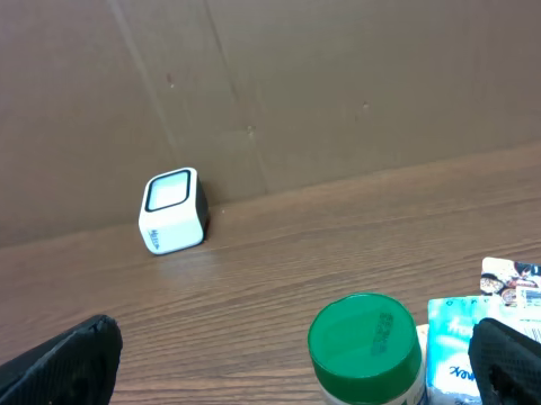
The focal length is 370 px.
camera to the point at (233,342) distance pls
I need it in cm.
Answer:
36.0
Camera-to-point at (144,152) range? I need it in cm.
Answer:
67.7
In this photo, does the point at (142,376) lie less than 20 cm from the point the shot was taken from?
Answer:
No.
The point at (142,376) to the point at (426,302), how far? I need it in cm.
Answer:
27.8
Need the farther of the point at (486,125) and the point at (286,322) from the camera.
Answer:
point at (486,125)
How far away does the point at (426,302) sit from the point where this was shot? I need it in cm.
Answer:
32.7
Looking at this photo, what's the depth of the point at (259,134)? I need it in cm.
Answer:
61.8
